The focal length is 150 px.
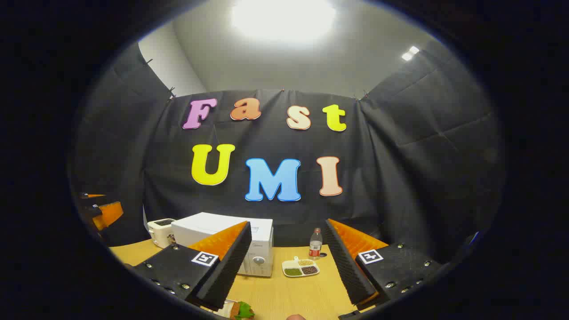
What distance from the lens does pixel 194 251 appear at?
6.4 cm

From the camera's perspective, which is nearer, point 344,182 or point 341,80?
point 344,182

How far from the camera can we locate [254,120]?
0.947 meters

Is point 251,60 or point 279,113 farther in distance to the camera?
point 251,60

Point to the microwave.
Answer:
[209,227]

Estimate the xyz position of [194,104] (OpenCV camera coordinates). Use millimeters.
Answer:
(-767, -557, 926)

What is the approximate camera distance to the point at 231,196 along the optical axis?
80.2 cm

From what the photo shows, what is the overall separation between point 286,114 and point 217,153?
0.575m

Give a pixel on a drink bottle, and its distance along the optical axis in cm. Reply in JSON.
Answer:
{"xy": [315, 243], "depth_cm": 56.7}

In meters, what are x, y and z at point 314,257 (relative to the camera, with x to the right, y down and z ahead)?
(0.144, 0.532, 0.549)

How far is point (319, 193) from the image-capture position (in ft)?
2.839

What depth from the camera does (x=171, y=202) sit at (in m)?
0.729

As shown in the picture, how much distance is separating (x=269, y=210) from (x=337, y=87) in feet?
7.711

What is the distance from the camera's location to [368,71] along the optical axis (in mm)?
1487

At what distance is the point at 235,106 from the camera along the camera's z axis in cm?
96.4

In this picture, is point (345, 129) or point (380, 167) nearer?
point (380, 167)

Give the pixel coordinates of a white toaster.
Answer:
(161, 231)

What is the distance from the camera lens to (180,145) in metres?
0.836

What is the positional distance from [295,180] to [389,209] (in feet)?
2.144

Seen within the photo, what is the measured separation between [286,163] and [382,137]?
27.81 inches

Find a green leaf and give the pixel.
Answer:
(242, 310)

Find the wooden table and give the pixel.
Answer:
[289,293]
